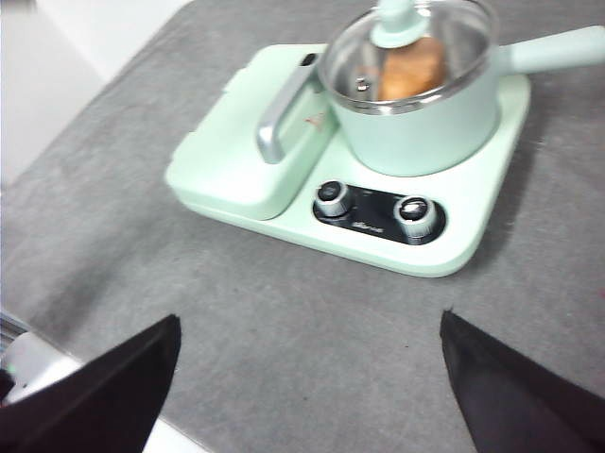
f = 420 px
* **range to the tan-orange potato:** 14.6 inches.
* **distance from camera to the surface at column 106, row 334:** 19.7 inches.
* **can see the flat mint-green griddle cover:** 1.
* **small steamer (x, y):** column 425, row 127
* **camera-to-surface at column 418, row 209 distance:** 14.4 inches.
